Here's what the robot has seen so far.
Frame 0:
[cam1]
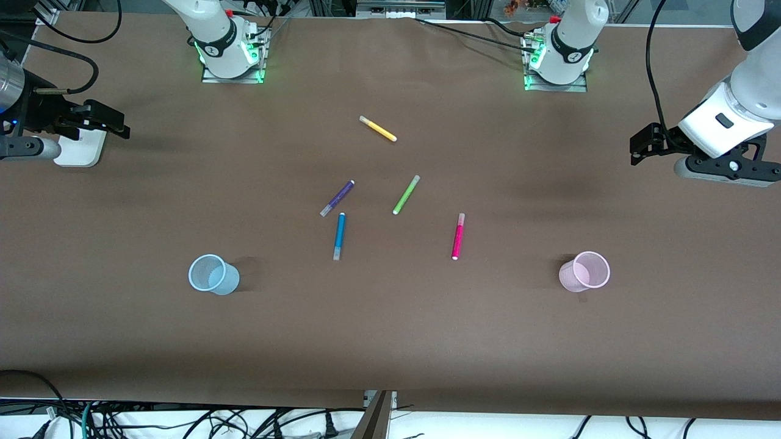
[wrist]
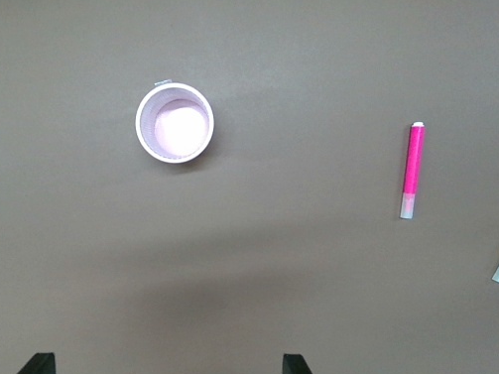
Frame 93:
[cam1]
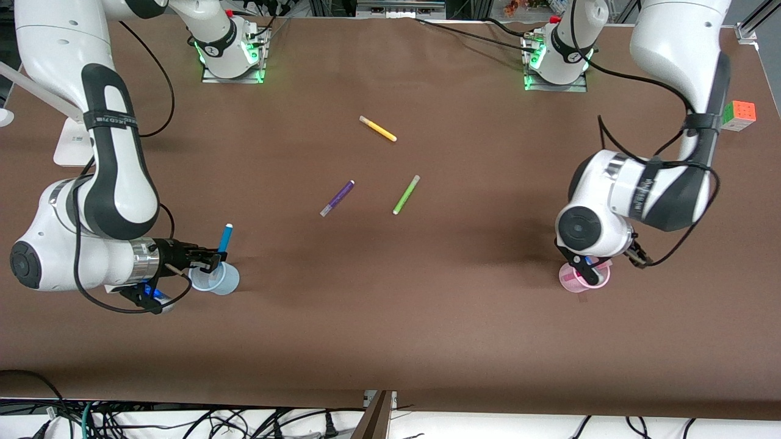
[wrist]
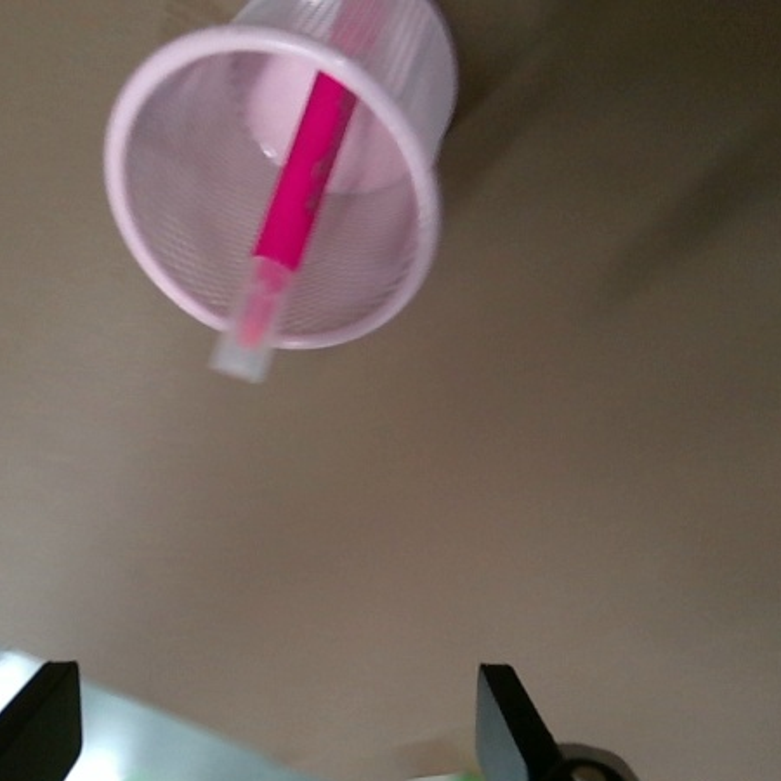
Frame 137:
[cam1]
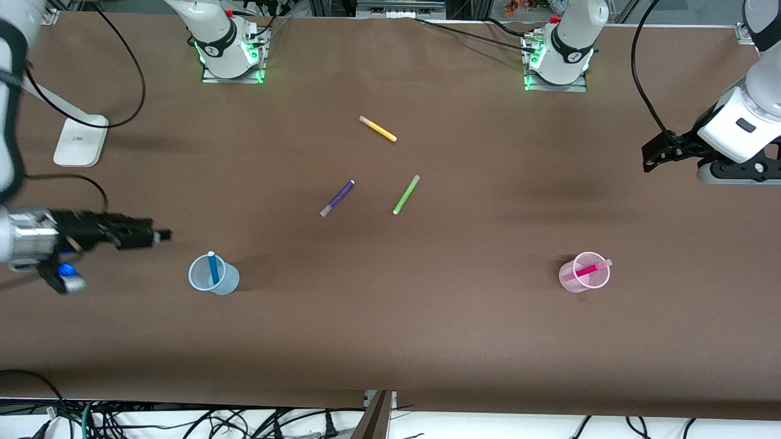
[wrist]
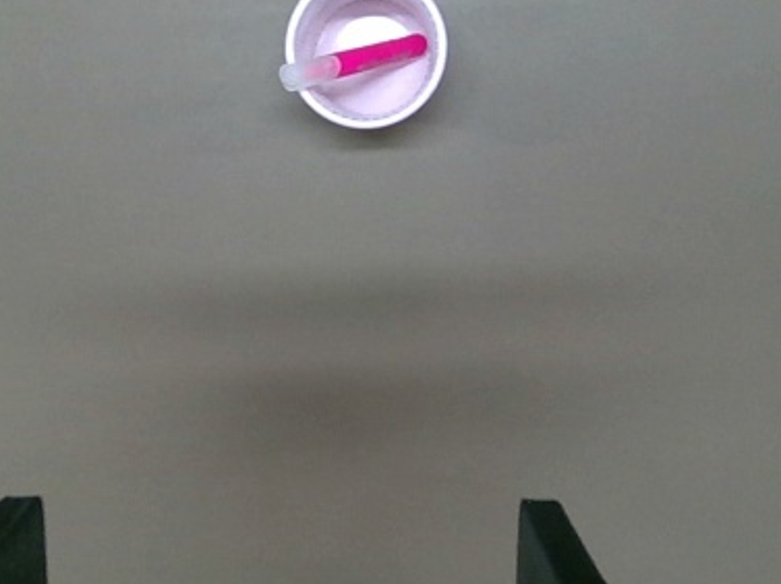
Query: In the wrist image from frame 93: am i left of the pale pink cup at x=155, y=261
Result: nope
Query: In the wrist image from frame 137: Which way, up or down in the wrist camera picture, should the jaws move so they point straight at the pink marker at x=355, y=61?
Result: I'd say up.
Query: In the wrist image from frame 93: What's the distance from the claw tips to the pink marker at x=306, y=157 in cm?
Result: It's 13.9 centimetres.
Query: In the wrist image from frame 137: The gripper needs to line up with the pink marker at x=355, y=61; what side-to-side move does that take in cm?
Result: 2.1 centimetres right, more or less.
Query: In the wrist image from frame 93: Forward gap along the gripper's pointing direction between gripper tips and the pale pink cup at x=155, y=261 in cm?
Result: Around 2.7 centimetres forward.
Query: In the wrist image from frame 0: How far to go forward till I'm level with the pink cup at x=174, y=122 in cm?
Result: 35.3 centimetres ahead.
